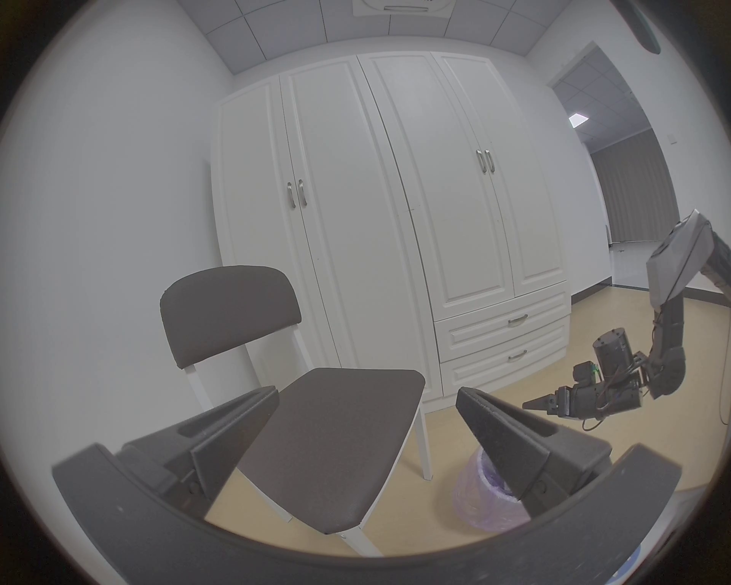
- measured depth of the spot at pixel 415,232: 0.708 m
- measured depth of the spot at pixel 454,143: 0.656 m
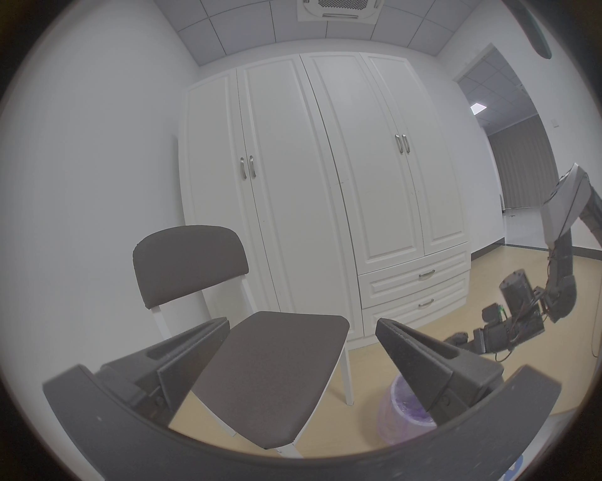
- measured depth of the spot at pixel 299,169: 0.705 m
- measured depth of the spot at pixel 217,105: 0.672 m
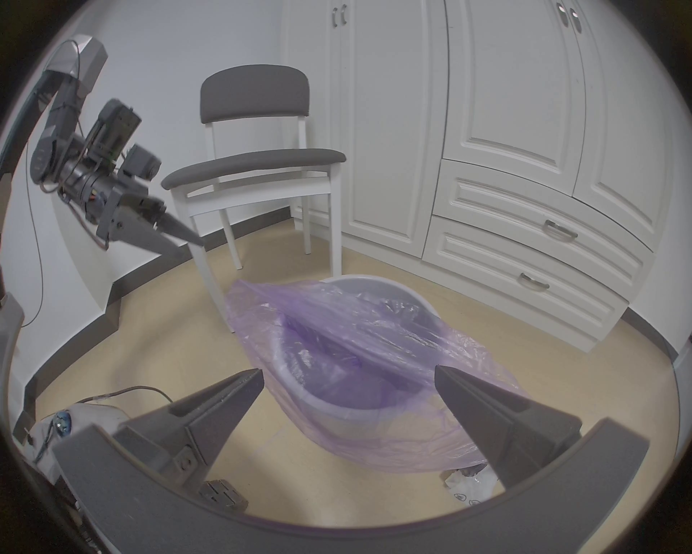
- measured depth of the spot at pixel 373,224: 0.757 m
- measured depth of the spot at pixel 475,332: 0.502 m
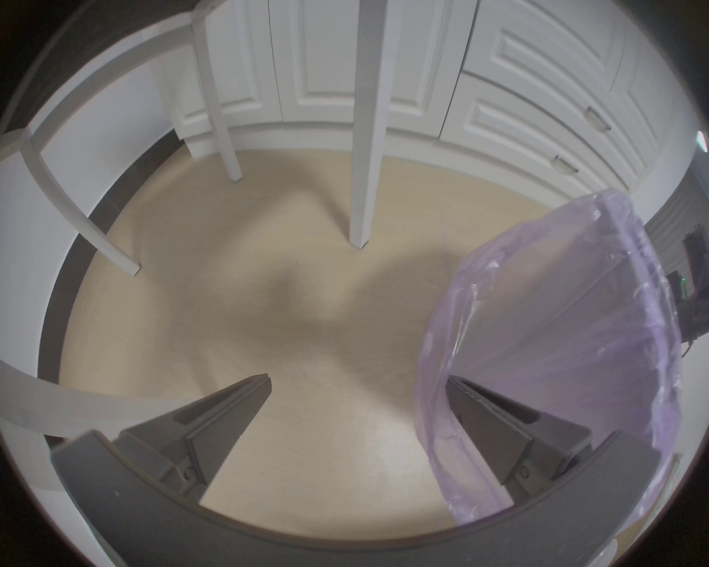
- measured depth of the spot at pixel 297,266: 0.296 m
- measured depth of the spot at pixel 222,155: 0.331 m
